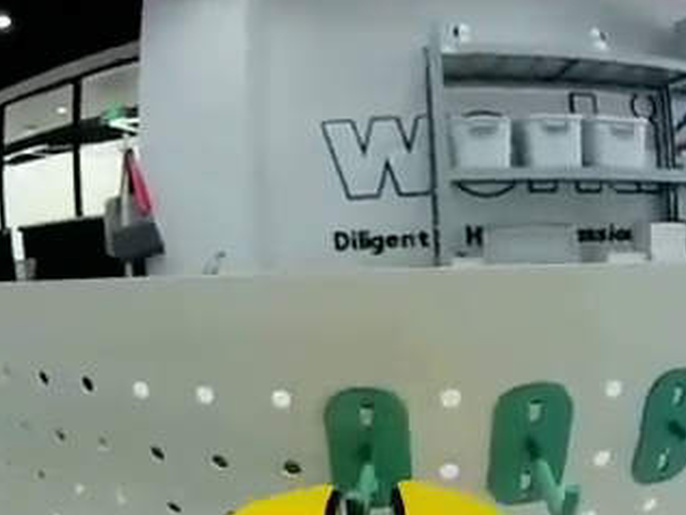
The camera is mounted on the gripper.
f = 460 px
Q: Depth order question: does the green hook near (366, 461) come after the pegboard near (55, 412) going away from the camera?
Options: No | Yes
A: No
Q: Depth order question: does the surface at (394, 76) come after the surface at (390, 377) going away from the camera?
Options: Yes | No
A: Yes
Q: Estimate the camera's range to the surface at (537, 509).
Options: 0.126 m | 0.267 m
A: 0.126 m
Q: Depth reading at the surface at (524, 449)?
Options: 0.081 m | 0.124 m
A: 0.124 m
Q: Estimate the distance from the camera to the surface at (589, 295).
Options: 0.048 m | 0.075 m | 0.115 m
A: 0.115 m
